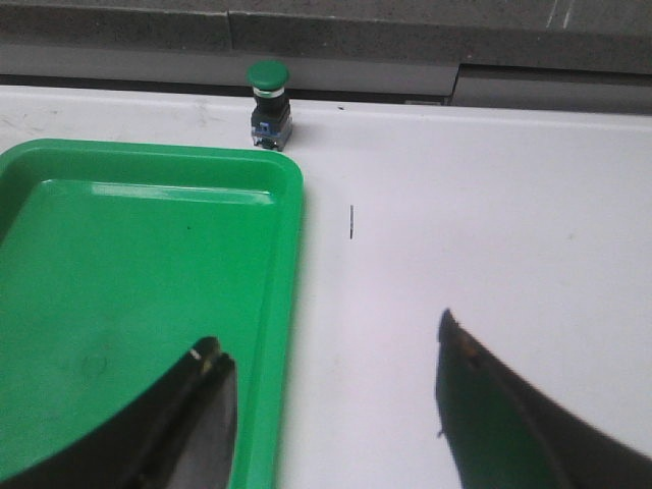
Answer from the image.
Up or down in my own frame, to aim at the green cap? up
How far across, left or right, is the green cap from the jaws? 5.5 cm to the left
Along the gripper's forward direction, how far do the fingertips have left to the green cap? 36.0 cm
